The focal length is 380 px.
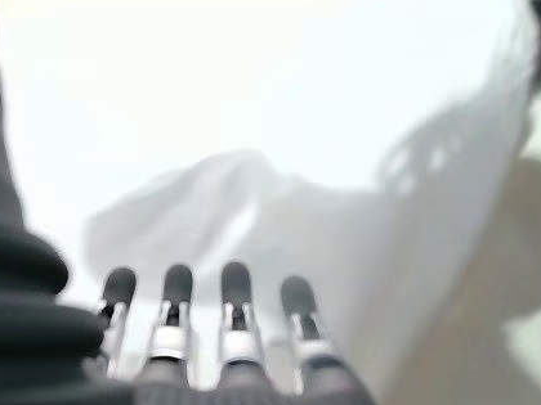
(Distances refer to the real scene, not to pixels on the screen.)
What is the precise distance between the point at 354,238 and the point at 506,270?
15.2cm

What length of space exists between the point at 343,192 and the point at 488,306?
6.32 inches

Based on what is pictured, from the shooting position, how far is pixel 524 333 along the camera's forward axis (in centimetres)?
32.9

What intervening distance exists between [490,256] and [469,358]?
0.080 m

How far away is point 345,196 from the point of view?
26.4 cm

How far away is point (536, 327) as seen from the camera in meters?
0.331

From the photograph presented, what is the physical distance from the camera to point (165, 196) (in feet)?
0.924

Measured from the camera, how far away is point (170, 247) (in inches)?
10.35

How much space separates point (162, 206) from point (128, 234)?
0.034 m

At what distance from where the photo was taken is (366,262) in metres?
0.255

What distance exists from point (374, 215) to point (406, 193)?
2.7 cm

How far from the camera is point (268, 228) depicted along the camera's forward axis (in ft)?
0.848

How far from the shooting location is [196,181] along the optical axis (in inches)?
11.08

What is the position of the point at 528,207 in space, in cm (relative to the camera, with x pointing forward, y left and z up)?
(34.7, -19.4, -0.6)

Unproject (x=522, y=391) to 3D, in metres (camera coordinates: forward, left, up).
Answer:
(0.321, -0.187, -0.145)

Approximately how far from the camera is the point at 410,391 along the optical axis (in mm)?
310

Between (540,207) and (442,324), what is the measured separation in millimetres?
118

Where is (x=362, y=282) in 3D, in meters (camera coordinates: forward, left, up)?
(0.252, -0.056, -0.050)
